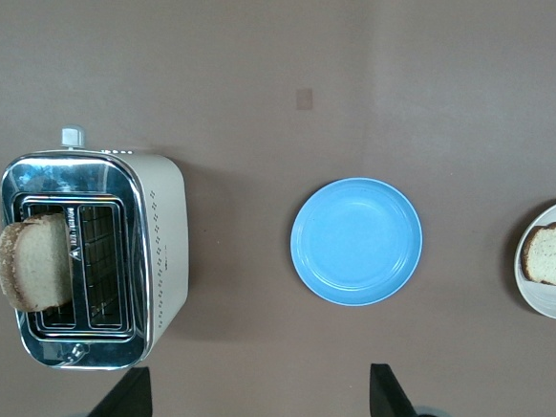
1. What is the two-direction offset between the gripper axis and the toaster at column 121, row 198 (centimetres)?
16.2 cm to the left; 7.9 cm up
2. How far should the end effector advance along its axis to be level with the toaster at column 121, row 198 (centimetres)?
22.7 cm
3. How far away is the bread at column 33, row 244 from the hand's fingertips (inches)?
12.8 in
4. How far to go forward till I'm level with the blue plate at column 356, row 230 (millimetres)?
410 mm
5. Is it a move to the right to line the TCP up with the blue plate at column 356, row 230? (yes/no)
yes
